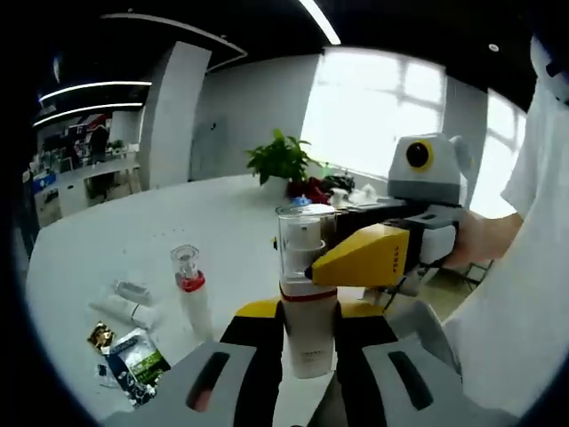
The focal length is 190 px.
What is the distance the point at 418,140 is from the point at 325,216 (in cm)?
13.0

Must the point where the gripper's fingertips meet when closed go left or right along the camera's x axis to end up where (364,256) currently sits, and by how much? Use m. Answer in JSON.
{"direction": "right", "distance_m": 0.028}

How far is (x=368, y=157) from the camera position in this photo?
6.885ft

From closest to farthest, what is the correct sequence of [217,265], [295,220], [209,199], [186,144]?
[295,220] < [217,265] < [209,199] < [186,144]

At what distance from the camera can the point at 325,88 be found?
6.648 feet

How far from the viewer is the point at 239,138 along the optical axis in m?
2.601

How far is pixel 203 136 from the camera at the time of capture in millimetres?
2782

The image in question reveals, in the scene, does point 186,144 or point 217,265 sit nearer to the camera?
point 217,265

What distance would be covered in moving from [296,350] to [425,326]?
0.204 meters

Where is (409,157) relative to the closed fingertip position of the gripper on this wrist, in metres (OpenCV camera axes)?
(0.100, -0.108, 0.022)

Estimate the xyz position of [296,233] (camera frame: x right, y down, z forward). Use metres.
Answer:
(-0.003, 0.006, 0.078)

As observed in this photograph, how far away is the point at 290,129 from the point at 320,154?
553 millimetres

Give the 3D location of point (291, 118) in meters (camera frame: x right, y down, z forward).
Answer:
(-0.156, -1.361, 2.291)

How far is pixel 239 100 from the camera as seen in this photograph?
243.5cm

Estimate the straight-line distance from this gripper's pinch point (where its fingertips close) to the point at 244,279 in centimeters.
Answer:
33.3

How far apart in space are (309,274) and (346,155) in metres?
2.333

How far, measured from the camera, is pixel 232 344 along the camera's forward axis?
0.060 metres

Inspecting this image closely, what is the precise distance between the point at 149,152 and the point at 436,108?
373.4 centimetres

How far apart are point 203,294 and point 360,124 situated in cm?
235.6

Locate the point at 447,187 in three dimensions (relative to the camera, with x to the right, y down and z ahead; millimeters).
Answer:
(119, -26, 119)

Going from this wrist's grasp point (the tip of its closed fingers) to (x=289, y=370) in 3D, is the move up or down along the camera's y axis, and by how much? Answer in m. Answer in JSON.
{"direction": "down", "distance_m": 0.189}

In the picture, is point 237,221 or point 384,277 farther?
point 237,221

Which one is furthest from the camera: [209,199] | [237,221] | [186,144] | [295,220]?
[186,144]

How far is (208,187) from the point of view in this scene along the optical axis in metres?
1.046

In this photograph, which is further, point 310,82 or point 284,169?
point 310,82

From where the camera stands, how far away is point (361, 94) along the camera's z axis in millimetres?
1903

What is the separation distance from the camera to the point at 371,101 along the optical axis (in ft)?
6.189
